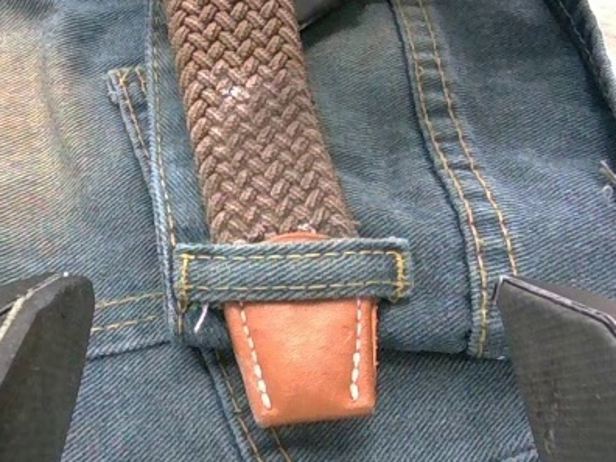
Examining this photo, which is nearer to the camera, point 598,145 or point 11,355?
point 11,355

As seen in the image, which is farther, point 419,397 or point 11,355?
point 419,397

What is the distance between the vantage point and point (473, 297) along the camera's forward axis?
0.394 ft

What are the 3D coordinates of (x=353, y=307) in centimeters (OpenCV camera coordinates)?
(0.8, 1.4, 11.4)

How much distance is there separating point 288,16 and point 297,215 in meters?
0.052

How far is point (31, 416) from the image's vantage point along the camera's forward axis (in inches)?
2.74

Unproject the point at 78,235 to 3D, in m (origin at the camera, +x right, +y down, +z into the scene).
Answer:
(-0.051, 0.001, 0.134)

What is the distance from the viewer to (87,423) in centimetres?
11.3

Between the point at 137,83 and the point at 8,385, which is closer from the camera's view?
the point at 8,385

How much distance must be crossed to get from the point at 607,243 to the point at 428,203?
3.7cm

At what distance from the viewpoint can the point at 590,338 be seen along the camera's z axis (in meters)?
0.083

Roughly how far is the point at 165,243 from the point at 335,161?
0.146ft

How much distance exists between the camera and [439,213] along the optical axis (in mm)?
135

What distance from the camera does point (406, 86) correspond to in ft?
0.527

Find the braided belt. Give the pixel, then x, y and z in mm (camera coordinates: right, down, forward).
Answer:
(251, 126), at (-12, -22, 131)

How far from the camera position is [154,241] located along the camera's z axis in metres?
0.132

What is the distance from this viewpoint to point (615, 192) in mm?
138

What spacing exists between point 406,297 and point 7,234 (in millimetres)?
86
